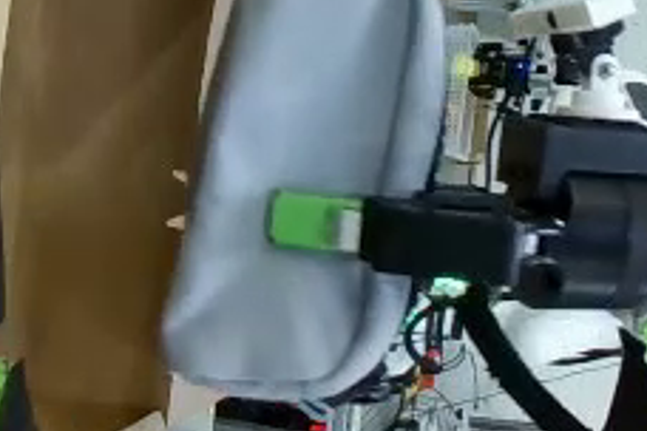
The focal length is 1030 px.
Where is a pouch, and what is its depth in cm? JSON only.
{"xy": [305, 123], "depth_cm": 42.2}
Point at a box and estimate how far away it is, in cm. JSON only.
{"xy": [92, 233], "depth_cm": 52.5}
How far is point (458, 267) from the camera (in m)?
0.402
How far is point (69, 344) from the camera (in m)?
0.523
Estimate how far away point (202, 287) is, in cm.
42.6
